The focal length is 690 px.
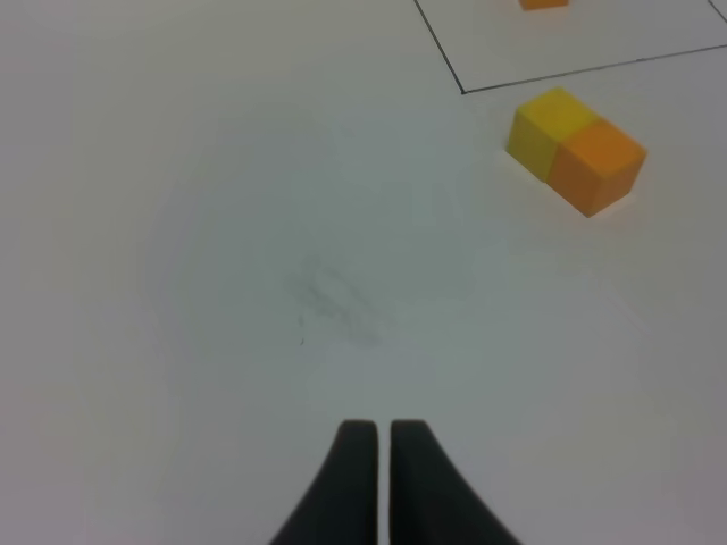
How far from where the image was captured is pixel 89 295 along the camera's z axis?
391 mm

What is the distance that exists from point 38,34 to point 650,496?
20.42 inches

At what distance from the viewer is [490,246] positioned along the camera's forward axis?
1.325 feet

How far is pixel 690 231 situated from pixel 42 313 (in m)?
0.372

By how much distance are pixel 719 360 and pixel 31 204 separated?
15.94 inches

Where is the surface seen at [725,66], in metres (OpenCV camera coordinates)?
(0.261, -0.145, 0.500)

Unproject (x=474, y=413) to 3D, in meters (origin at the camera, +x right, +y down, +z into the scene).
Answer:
(0.056, 0.072, 0.344)

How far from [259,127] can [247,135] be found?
0.035ft

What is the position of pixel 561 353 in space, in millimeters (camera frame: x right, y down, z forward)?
(104, 45, 363)

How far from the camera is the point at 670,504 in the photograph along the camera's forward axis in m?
0.317

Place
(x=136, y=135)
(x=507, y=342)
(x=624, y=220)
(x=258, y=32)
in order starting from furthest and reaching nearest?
(x=258, y=32) > (x=136, y=135) > (x=624, y=220) > (x=507, y=342)

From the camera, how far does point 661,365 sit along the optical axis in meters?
0.358

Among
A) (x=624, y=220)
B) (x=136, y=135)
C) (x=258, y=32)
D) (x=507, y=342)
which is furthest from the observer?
(x=258, y=32)

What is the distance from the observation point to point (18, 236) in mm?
417

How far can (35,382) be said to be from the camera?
35.9 centimetres

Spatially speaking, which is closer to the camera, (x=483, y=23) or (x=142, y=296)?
(x=142, y=296)

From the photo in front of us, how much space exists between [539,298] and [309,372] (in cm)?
13.3

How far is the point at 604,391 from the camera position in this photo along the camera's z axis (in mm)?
350

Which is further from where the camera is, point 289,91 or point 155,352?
point 289,91

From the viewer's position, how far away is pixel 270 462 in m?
0.332

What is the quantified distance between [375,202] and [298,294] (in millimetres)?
80

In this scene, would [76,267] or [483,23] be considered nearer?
[76,267]

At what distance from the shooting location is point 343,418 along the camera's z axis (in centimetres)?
34.3
